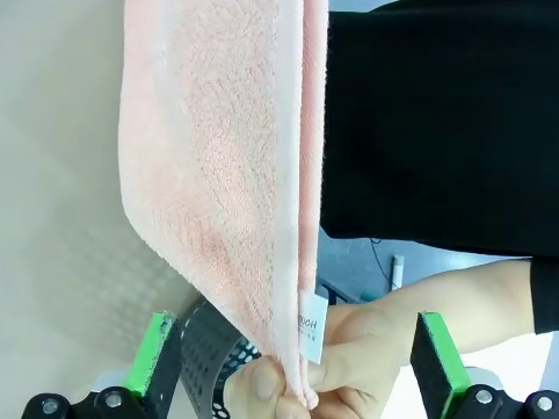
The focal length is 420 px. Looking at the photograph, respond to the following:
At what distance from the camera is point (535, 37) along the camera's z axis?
0.380 meters

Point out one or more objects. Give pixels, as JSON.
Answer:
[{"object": "small white label", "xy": [312, 329]}]

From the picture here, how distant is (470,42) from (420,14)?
10.5 cm

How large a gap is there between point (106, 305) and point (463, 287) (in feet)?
1.534

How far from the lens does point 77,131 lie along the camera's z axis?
0.506m

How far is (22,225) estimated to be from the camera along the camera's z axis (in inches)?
18.90

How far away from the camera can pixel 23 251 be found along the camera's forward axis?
0.484 metres

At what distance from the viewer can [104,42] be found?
508 millimetres

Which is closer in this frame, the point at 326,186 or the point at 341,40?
the point at 341,40

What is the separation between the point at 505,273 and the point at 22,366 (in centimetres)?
65.4

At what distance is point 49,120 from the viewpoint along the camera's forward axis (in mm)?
484

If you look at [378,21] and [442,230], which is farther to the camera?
[378,21]

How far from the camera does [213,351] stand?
477 millimetres

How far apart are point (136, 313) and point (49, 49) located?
15.34 inches

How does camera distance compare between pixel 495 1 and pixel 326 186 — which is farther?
pixel 326 186

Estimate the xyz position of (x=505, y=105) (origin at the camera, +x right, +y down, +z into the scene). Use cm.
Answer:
(25.6, -12.0, 42.2)

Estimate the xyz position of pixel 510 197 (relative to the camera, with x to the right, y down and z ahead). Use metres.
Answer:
(0.270, -0.014, 0.440)

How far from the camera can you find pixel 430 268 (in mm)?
2321
